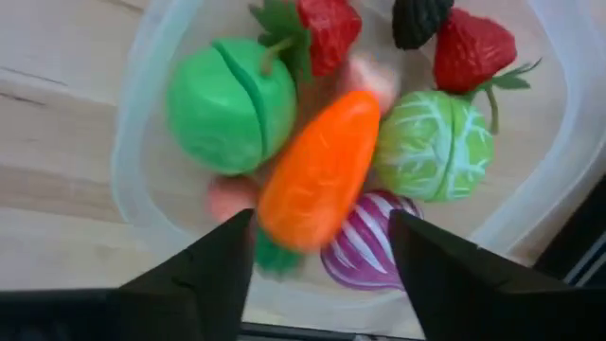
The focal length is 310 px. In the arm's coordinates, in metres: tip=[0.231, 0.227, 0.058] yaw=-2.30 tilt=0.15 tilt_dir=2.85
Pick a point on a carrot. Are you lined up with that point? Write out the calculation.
Carrot: at (317, 175)
Where the gripper would land: (328, 204)
Offset right in the image ≈ -0.004 m
Offset up in the image ≈ 0.011 m
Image right, in the arm's axes = (cos(yaw), sin(yaw)) = (cos(-2.30), sin(-2.30)) = (-0.666, -0.746)
Image up, in the arm's axes = (-sin(yaw), cos(yaw)) = (0.746, -0.666)
Move = offset right × image right + offset up × image up = -0.004 × (-0.666, -0.746) + 0.011 × (0.746, -0.666) = (0.011, -0.004) m
Goal = tip + move = (0.231, 0.227) + (0.011, -0.004) = (0.242, 0.223) m
Length of the move = √(0.011² + (-0.004)²) = 0.012 m
Lined up (within 0.02 m)? 0.012 < 0.02, so yes
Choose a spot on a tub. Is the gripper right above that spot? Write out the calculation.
Tub: at (142, 114)
Where the gripper would land: (328, 204)
Offset right in the image ≈ -0.085 m
Offset up in the image ≈ 0.022 m
Image right, in the arm's axes = (cos(yaw), sin(yaw)) = (cos(-2.30), sin(-2.30)) = (-0.666, -0.746)
Image up, in the arm's axes = (-sin(yaw), cos(yaw)) = (0.746, -0.666)
Move = offset right × image right + offset up × image up = -0.085 × (-0.666, -0.746) + 0.022 × (0.746, -0.666) = (0.073, 0.049) m
Goal = tip + move = (0.231, 0.227) + (0.073, 0.049) = (0.304, 0.276) m
Length of the move = √(0.073² + 0.049²) = 0.088 m
Lined up (within 0.02 m)? 0.088 ≥ 0.02, so no
